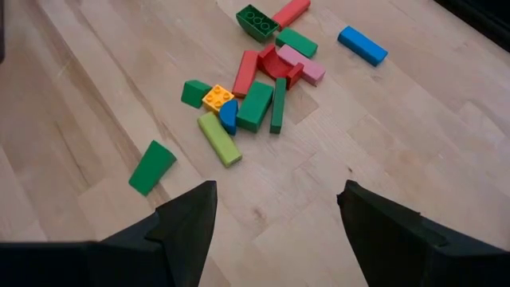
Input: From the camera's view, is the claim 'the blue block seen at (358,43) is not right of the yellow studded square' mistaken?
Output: yes
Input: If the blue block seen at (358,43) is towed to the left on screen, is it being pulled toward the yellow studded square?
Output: yes
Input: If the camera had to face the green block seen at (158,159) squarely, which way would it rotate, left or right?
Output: left
